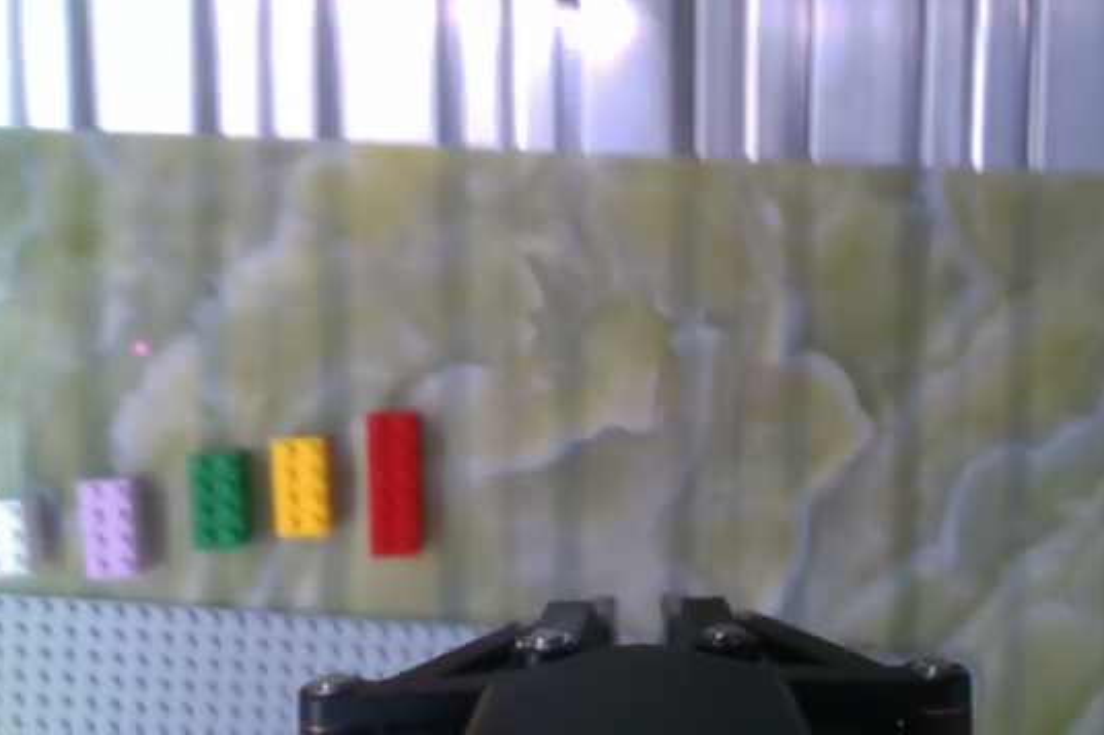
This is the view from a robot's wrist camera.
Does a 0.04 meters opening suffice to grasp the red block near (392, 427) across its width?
Yes
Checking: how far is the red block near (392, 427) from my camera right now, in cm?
31.5 centimeters.
